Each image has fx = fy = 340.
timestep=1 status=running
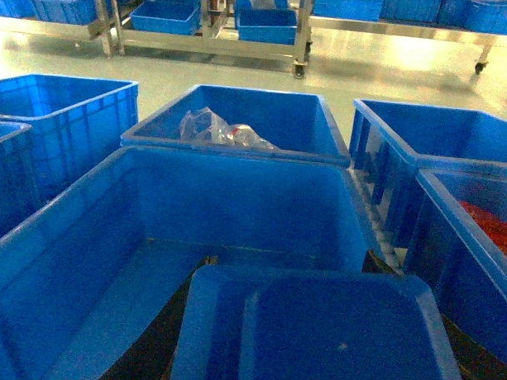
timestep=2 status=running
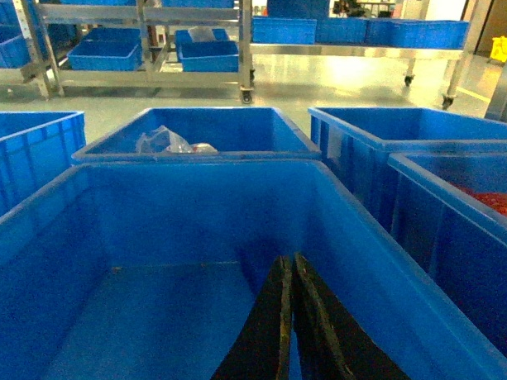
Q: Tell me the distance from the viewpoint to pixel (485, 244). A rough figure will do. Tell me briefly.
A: 12 in or so.
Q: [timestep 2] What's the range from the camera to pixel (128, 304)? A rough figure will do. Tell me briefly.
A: Depth: 16 in.
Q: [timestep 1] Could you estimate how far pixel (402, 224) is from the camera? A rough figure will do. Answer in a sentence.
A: The depth is 21 in.
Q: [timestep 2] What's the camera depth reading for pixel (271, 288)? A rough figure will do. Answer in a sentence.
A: I'd say 3 in.
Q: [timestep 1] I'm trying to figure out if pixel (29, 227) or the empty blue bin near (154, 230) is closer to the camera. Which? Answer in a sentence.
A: Pixel (29, 227) is nearer.
